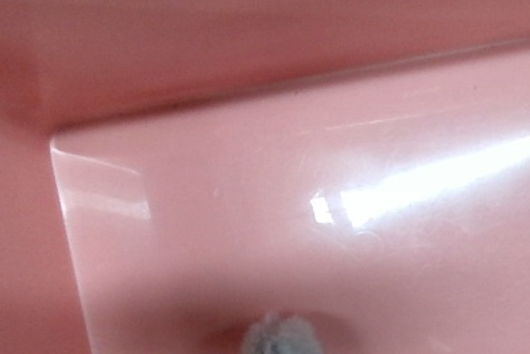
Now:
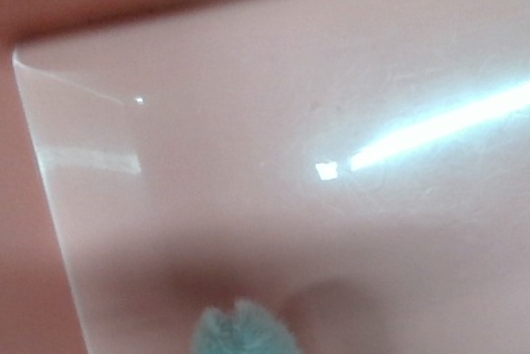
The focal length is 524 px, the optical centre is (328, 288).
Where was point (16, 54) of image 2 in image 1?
[54, 142]
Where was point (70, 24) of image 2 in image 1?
[103, 117]
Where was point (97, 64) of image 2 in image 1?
[126, 151]
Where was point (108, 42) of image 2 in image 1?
[136, 133]
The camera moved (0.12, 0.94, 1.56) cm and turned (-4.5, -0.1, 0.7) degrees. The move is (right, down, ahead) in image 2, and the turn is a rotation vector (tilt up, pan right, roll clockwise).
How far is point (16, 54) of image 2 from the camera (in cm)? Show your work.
Same point in image 1: (54, 142)
Lens distortion: small
With the camera's turn undone = (54, 142) rotated by (4.5, 0.1, -0.7) degrees = (46, 100)
Parallax in y = 100 - 54 = 46 px
Pixels from centre = 100 - 288 = -188 px
Depth = (focal length · move down - pixels from centre · move ahead) / parallax = (524 · 0.94 - (-188) · 1.56) / 46 = (492.56 - (-293.28)) / 46 = 785.84 / 46 = 17.1 cm
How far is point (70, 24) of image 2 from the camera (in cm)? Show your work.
Same point in image 1: (103, 117)
Lens distortion: small
With the camera's turn undone = (103, 117) rotated by (4.5, 0.1, -0.7) degrees = (95, 73)
Parallax in y = 73 - 24 = 49 px
Pixels from centre = 73 - 288 = -215 px
Depth = (focal length · move down - pixels from centre · move ahead) / parallax = (524 · 0.94 - (-215) · 1.56) / 49 = (492.56 - (-335.4)) / 49 = 827.96 / 49 = 16.9 cm
